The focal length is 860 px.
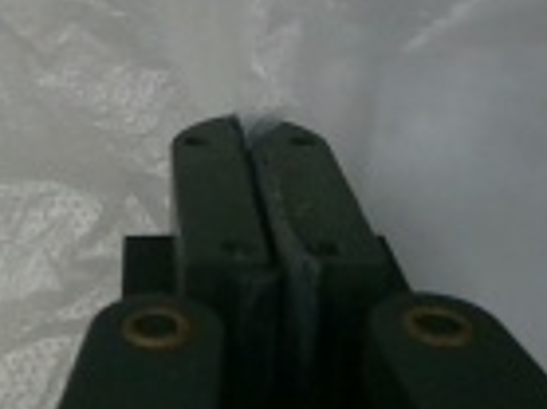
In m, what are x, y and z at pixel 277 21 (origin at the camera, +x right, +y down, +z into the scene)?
(0.000, -0.028, 0.128)

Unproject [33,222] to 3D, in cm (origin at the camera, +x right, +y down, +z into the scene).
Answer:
(-3.5, 0.3, 12.3)

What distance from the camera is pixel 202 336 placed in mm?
72

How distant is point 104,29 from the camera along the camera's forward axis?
13.6 centimetres

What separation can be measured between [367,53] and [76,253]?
0.168 ft

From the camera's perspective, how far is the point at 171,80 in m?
0.13

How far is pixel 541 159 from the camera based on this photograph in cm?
11.7

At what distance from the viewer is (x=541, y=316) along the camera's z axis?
0.10m

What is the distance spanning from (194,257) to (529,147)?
2.29 inches

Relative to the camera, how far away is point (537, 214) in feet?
0.37

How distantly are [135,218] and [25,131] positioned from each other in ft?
0.08

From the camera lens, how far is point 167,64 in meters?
0.13

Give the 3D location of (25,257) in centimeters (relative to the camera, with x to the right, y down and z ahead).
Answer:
(-3.6, 0.8, 12.0)

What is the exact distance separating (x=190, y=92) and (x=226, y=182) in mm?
40

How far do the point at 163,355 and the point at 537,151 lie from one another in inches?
2.67

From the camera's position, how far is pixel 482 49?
125mm

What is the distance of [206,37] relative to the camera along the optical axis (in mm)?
130
